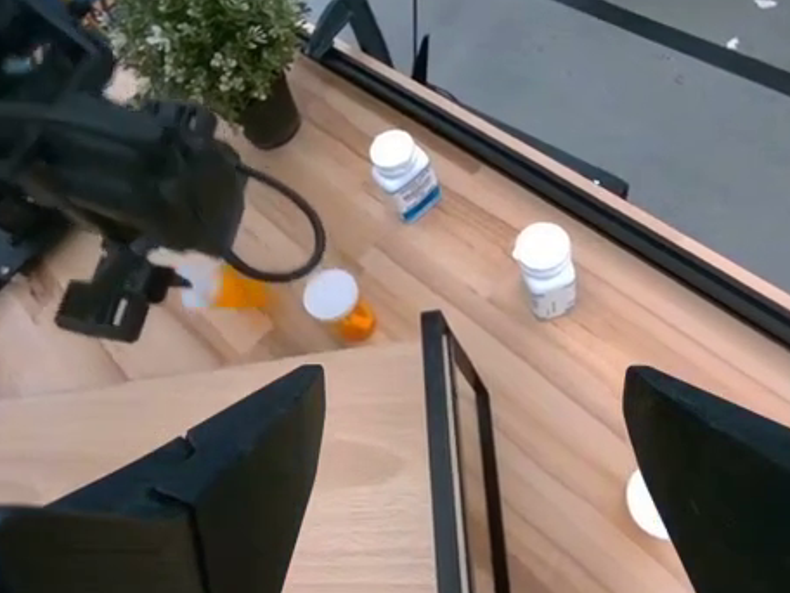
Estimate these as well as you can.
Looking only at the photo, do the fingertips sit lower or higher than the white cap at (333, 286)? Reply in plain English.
In the photo, the fingertips appear lower than the white cap at (333, 286).
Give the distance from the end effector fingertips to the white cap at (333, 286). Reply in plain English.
Straight-line range from the fingertips to the white cap at (333, 286): 0.362 metres.
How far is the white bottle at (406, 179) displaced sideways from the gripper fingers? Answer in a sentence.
The lateral shift required before the jaws line up with the white bottle at (406, 179) is 0.030 metres to the left.
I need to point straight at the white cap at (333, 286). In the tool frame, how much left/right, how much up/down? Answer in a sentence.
In the gripper's own frame, pointing the fingers straight at the white cap at (333, 286) calls for a shift of 0.088 metres to the left and 0.105 metres down.
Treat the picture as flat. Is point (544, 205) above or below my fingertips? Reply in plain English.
Point (544, 205) appears above the fingertips in the picture.
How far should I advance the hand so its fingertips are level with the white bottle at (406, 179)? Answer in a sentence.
Depth-wise, along the approach, the white bottle at (406, 179) lies in front of the fingers by 0.403 metres.
